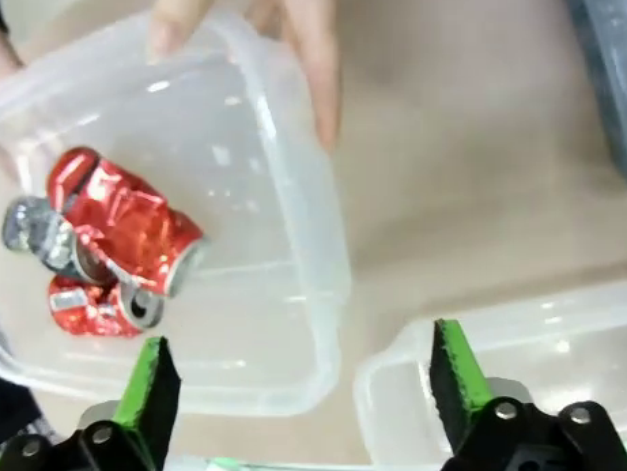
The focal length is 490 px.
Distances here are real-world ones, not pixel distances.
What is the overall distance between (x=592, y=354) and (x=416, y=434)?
198 mm

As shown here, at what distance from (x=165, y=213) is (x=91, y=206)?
0.177 ft

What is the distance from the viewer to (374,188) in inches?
16.50

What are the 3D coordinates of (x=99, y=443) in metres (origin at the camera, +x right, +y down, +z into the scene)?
(-0.044, 0.044, 0.090)

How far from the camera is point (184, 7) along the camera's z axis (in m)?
0.209

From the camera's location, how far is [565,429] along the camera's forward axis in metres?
0.089

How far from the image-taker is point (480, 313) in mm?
417

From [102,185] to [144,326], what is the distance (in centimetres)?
11.0

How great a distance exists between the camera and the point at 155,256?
311 millimetres

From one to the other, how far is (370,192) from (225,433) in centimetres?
36.7

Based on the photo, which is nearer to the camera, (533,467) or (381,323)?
(533,467)

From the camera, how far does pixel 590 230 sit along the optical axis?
36.2cm

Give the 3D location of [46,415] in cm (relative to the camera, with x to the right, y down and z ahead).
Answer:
(-47.5, 32.7, 75.6)

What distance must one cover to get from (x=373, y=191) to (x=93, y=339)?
267 millimetres

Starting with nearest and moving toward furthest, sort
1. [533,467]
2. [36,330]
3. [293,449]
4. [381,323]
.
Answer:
[533,467] → [36,330] → [381,323] → [293,449]

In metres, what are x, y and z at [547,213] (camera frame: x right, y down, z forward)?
(0.191, -0.018, 0.372)

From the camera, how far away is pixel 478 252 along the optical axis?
404 mm

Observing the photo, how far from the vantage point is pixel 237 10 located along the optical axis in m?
0.408

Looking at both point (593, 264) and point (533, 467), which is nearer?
point (533, 467)

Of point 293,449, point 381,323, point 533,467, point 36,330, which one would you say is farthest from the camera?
point 293,449

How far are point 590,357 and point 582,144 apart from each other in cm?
19.0

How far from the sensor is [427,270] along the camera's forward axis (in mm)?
424

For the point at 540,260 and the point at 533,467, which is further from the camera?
the point at 540,260
